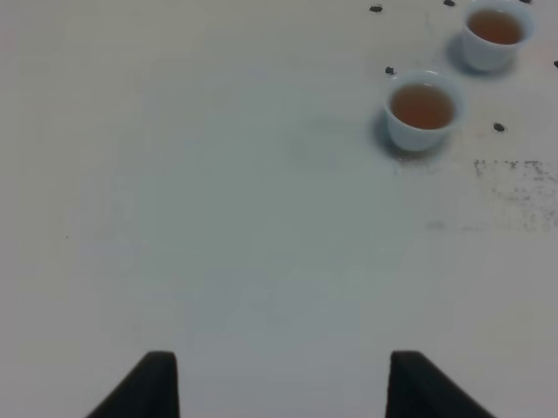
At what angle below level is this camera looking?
54 degrees.
